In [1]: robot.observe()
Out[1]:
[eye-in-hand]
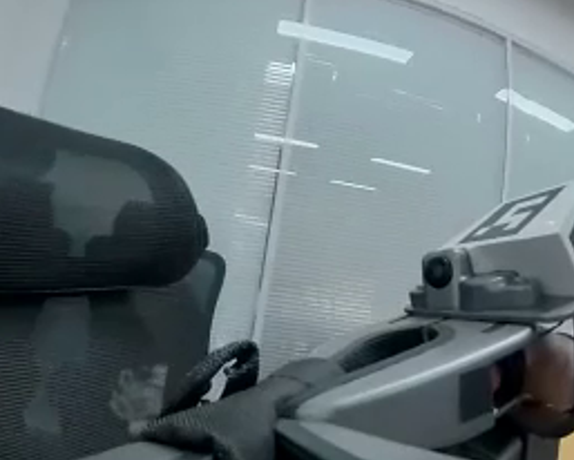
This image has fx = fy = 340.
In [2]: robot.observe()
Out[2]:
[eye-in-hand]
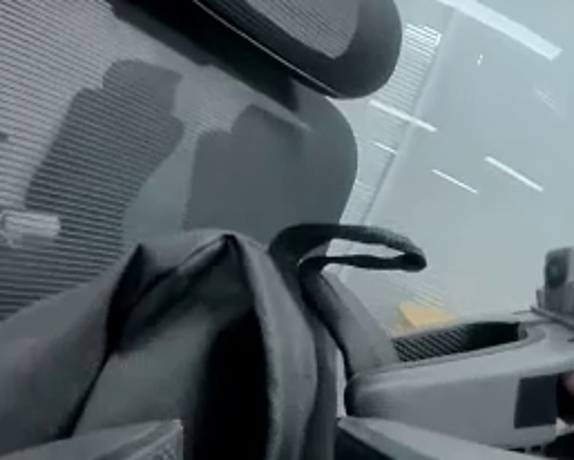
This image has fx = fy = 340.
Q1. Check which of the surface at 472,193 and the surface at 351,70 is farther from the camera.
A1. The surface at 472,193.

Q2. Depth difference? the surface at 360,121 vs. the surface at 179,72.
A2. Roughly 103 centimeters.

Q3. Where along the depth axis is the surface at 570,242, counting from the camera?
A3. Roughly 122 centimeters.

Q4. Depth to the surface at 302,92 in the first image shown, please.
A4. Roughly 140 centimeters.

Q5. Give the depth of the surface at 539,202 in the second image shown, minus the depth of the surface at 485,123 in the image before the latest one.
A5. -30 centimeters.

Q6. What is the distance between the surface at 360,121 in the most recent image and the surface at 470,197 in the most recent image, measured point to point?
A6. Roughly 52 centimeters.

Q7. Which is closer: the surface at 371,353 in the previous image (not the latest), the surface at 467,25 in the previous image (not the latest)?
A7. The surface at 371,353 in the previous image (not the latest).

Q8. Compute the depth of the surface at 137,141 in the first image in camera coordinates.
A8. Roughly 128 centimeters.

